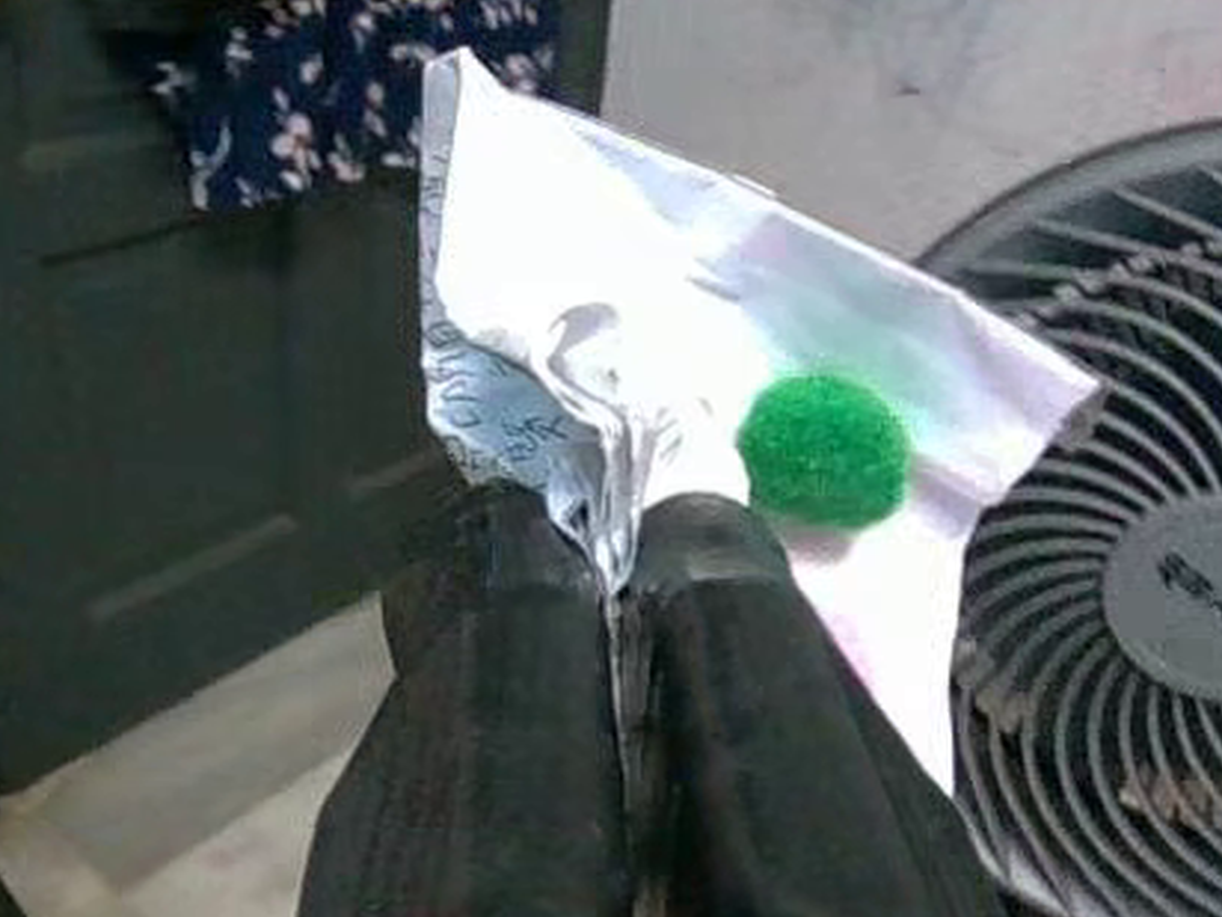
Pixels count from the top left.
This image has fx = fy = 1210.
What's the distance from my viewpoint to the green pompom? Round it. From the lens, the green pompom is about 5 inches away.
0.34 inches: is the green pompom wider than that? yes
